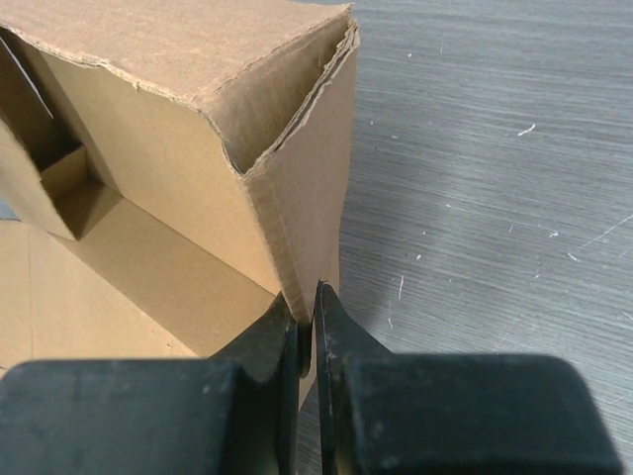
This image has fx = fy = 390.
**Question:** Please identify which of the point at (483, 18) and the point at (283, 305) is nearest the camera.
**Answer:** the point at (283, 305)

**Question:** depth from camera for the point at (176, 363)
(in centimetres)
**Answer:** 3.4 cm

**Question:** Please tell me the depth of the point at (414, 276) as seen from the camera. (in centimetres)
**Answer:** 27.5 cm

